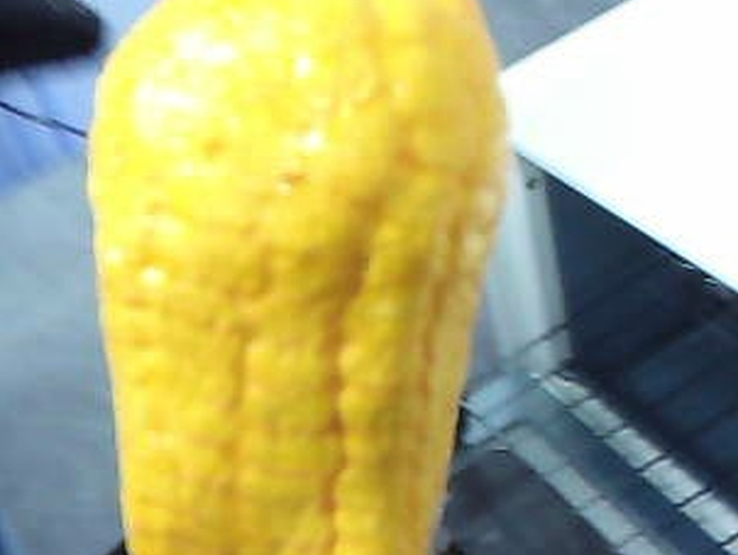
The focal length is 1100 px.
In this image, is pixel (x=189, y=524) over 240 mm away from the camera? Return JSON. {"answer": false}
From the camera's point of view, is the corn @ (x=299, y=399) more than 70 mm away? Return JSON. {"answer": true}
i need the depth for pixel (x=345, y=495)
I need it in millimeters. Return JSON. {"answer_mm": 98}
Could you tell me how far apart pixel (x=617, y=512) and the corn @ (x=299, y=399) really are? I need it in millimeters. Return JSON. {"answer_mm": 473}
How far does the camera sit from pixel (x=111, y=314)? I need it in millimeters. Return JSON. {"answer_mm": 99}
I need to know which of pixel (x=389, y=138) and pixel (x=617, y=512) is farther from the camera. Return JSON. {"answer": "pixel (x=617, y=512)"}
